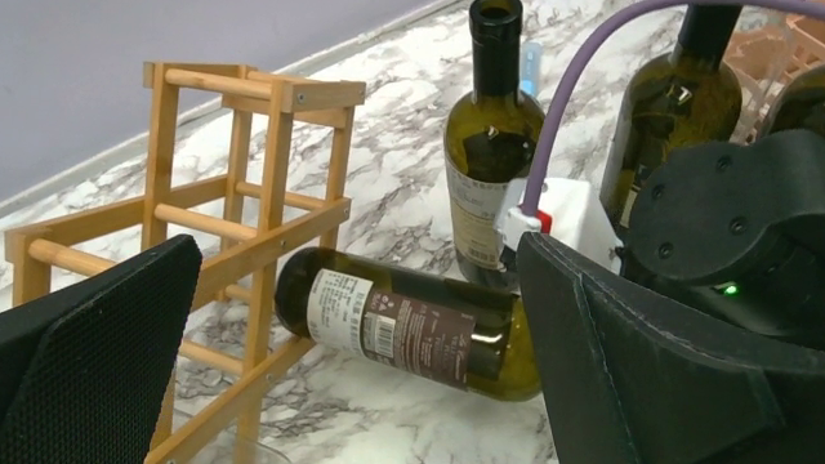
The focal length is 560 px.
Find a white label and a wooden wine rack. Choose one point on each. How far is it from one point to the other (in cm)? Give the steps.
White label: pixel (339, 290), depth ≈ 41.0 cm
Wooden wine rack: pixel (285, 97), depth ≈ 37.5 cm
Difference across the image ≈ 14.1 cm
Depth difference = 41.0 - 37.5 = 3.5 cm
Straight-line distance = √(difference across the image² + depth difference²) = √(14.1² + 3.5²) = 14.5 cm
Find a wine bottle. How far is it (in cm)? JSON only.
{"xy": [685, 96], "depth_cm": 35.8}
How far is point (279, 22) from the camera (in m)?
0.713
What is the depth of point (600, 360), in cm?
9.7
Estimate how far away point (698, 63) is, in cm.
34.4
